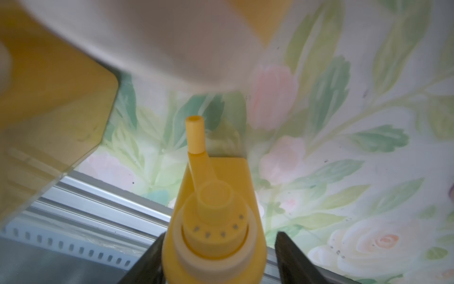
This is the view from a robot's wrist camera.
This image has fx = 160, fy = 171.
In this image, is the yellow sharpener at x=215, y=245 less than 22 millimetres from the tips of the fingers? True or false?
False.
